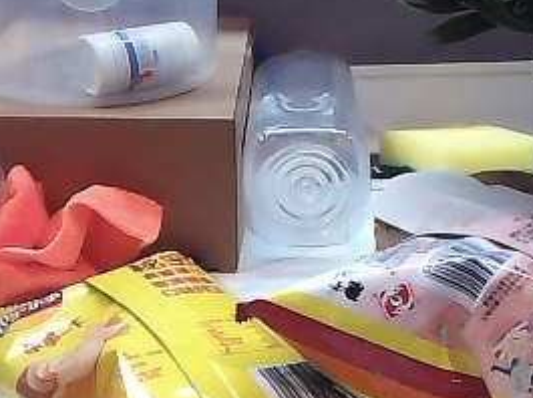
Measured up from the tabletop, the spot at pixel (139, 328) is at 2.4 inches.
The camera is 9.2 inches above the tabletop.
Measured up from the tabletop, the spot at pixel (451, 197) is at 2.5 inches.
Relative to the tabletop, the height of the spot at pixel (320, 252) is 0.0 inches.
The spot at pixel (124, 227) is 1.6 inches above the tabletop.
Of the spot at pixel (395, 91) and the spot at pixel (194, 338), the spot at pixel (194, 338) is higher.
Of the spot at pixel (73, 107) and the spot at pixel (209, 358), the spot at pixel (209, 358) is lower.
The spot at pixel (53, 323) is 1.9 inches above the tabletop.
